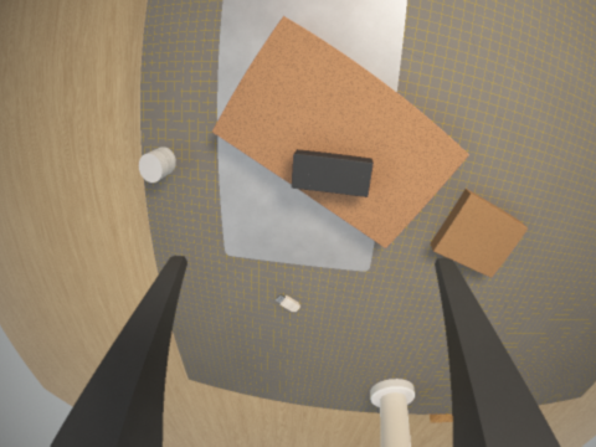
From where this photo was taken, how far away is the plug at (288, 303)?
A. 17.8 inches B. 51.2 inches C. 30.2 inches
A
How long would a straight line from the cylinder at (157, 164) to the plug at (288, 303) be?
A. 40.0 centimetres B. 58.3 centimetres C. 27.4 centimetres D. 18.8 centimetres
C
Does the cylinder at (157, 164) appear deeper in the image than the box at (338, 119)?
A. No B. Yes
B
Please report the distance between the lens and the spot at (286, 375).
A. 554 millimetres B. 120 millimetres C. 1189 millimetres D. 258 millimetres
A
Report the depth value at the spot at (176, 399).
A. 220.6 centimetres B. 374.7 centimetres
A
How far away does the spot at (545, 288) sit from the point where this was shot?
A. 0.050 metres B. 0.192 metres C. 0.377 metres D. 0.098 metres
C
